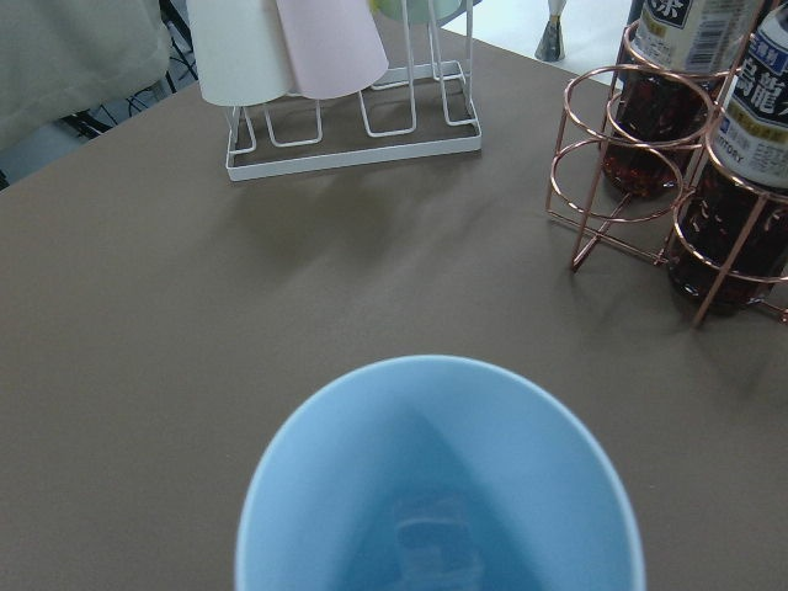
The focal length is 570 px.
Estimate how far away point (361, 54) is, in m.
0.416
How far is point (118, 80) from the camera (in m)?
1.093
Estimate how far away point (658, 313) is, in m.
0.382
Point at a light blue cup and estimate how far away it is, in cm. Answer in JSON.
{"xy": [434, 473], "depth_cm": 16.9}
